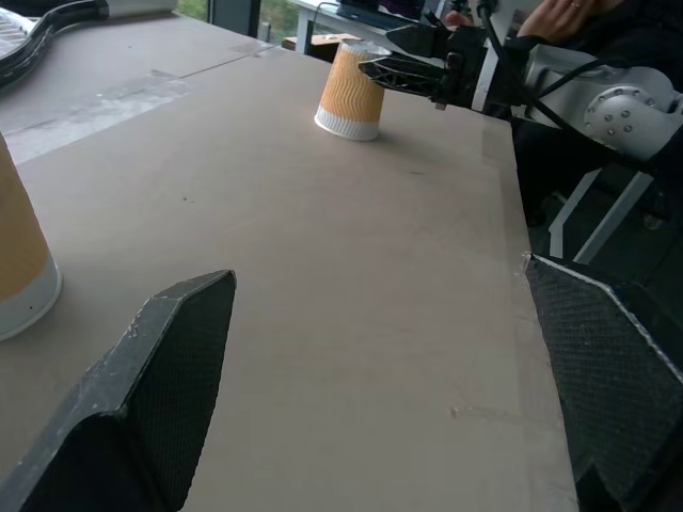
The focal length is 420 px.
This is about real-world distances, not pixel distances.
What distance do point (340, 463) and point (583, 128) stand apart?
0.308 metres

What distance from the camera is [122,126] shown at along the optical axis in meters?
0.333

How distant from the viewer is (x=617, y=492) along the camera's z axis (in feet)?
0.211

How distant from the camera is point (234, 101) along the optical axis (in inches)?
16.67

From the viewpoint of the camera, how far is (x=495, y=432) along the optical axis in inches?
7.55

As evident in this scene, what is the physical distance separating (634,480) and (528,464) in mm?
139

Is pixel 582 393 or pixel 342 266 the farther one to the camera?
pixel 342 266

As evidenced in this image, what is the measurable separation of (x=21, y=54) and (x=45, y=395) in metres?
0.348

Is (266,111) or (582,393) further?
(266,111)

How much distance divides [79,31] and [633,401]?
621 millimetres

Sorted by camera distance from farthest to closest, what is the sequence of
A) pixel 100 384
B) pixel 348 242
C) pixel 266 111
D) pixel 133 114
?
pixel 266 111
pixel 133 114
pixel 348 242
pixel 100 384

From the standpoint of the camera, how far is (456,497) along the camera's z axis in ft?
0.537

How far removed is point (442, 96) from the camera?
35.1 cm

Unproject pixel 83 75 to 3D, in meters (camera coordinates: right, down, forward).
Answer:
(-0.243, -0.173, 0.392)

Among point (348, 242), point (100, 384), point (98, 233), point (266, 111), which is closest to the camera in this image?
point (100, 384)

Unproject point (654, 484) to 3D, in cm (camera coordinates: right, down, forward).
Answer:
(4.7, 3.4, 6.2)

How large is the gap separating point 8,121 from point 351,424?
1.054 ft

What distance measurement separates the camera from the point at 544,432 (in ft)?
0.650

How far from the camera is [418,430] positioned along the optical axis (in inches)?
7.24

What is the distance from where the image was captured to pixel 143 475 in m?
0.061

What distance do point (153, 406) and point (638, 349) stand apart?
0.075 meters

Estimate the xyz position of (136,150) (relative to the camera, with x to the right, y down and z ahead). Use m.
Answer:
(-0.152, -0.079, 0.309)
